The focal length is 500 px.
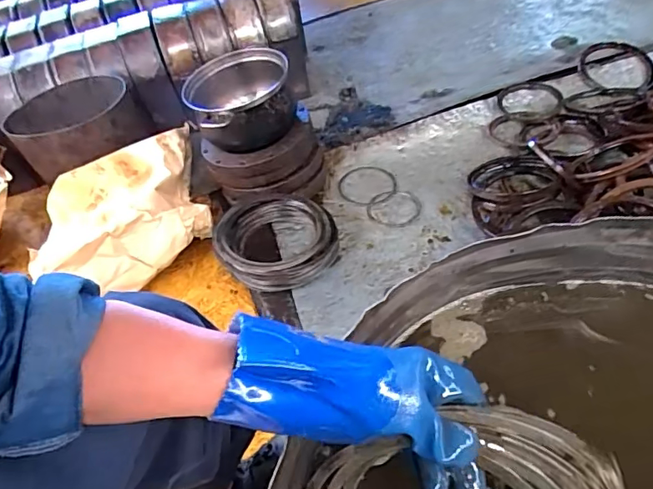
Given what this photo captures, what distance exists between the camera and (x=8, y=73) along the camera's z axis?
1.290m

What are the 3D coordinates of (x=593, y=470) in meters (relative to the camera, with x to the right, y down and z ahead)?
(0.190, 0.161, 0.357)

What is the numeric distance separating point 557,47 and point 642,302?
1.234 meters

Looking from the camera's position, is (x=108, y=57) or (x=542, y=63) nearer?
(x=108, y=57)

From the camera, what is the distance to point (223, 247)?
0.914 m

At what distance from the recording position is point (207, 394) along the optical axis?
0.334 meters

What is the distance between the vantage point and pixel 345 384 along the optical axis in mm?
327

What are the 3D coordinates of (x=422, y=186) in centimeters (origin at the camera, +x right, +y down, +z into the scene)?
(21.4, -12.9, 111.3)

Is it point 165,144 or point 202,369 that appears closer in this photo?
point 202,369

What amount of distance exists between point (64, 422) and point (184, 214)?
701mm

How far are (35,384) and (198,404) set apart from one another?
0.099m

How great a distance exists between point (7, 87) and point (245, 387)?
1.325 metres

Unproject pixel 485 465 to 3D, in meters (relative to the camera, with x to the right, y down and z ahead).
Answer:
(0.117, 0.163, 0.370)

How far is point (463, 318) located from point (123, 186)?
75.5 centimetres

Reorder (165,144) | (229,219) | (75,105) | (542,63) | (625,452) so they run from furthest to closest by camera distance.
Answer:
(542,63), (75,105), (165,144), (229,219), (625,452)

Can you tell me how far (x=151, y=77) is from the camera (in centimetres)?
132.3

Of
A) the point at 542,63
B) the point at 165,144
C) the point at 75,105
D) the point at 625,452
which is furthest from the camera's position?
the point at 542,63

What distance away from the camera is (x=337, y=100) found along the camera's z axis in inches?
54.87

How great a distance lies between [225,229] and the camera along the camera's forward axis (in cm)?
94.4

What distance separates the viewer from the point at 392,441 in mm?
390

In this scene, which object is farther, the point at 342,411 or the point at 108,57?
the point at 108,57

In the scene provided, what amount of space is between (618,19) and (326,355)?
175.5cm

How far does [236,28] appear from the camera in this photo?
1.299 m
